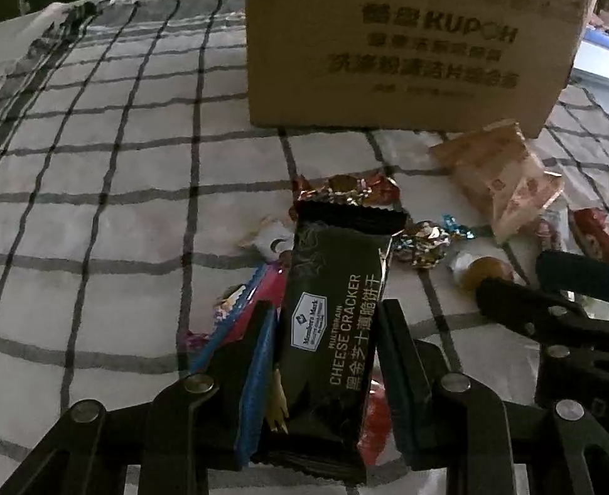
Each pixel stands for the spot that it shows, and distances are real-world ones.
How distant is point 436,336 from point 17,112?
1.297ft

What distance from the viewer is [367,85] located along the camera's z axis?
0.230m

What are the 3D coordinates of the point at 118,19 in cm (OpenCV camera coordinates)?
(-25.8, -30.0, 41.3)

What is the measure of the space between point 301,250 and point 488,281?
3.37 inches

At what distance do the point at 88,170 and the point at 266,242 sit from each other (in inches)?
5.66

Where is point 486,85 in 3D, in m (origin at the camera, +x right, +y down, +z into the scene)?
(0.124, -0.109, 0.226)

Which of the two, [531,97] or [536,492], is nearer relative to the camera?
[536,492]

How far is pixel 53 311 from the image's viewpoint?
0.552 ft

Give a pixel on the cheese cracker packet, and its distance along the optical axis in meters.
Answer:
(337,321), 0.117 meters

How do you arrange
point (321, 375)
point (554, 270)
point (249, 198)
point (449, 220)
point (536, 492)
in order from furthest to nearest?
1. point (249, 198)
2. point (449, 220)
3. point (554, 270)
4. point (321, 375)
5. point (536, 492)

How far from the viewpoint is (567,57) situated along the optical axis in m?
0.201

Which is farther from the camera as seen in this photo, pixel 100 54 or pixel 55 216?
pixel 100 54

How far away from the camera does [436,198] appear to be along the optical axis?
224 millimetres

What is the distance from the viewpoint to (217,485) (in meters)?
0.128

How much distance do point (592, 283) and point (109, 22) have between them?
0.573 metres

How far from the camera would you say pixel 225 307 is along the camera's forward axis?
0.161 metres

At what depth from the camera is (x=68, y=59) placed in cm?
34.6

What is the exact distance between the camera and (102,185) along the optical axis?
22.3 centimetres
